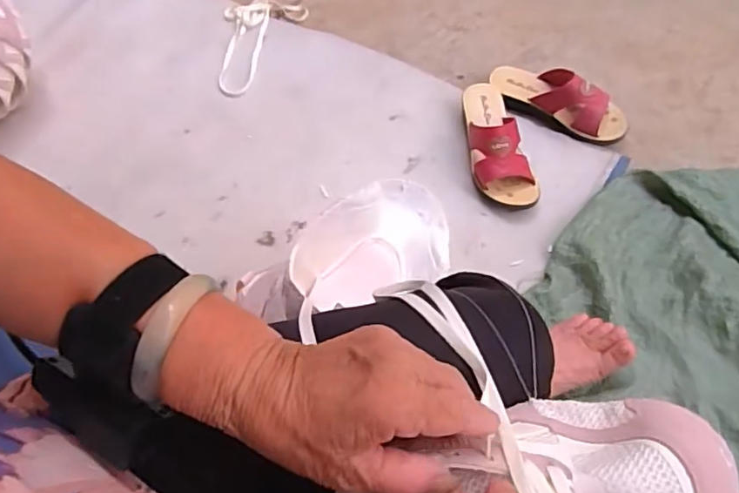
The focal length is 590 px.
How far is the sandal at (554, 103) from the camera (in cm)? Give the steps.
Edge pixels: (498, 67), (625, 134)
True span ~ 23.0 cm
Span in pixels = sqrt((625 - 498)**2 + (134 - 67)**2) = 144 px
Depth = focal length * true span / span in pixels = 590 * 23.0 / 144 = 94.2 cm
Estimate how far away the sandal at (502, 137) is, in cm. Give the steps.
Edge pixels: (475, 83), (517, 208)
True span ~ 19.9 cm
Span in pixels = sqrt((517 - 475)**2 + (208 - 83)**2) = 132 px
Depth = focal length * true span / span in pixels = 590 * 19.9 / 132 = 88.9 cm
